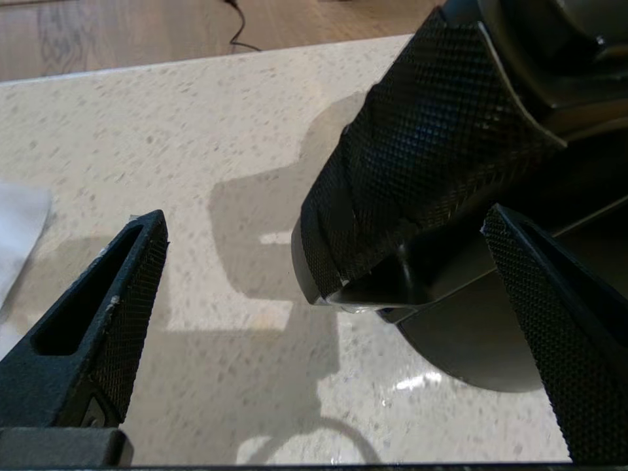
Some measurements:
Of the surface at [193, 406] and the surface at [320, 104], the one nearer the lens is the surface at [193, 406].
The range from the camera to the surface at [327, 126] is 26.8cm.
The depth of the surface at [67, 89] is 24.8cm.
Measured in 3D, the distance from the surface at [67, 89] to the surface at [193, 406] is 20.2cm.
In this image, the depth of the surface at [249, 331] is roughly 21.3cm.
